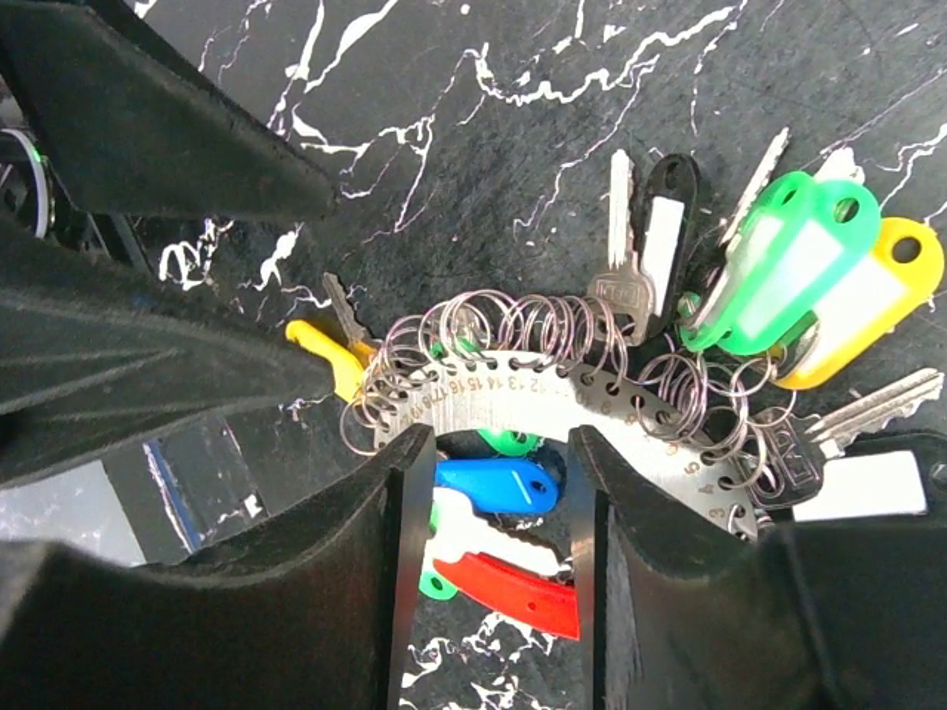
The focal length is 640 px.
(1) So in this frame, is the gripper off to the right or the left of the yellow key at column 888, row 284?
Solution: left
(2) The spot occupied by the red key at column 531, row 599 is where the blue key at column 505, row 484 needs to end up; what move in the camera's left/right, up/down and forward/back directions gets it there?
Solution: right: 9 mm, down: 39 mm, forward: 4 mm
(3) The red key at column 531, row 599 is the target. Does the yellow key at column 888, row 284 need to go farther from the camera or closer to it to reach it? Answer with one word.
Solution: farther
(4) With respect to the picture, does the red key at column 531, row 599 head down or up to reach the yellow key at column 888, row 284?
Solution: up
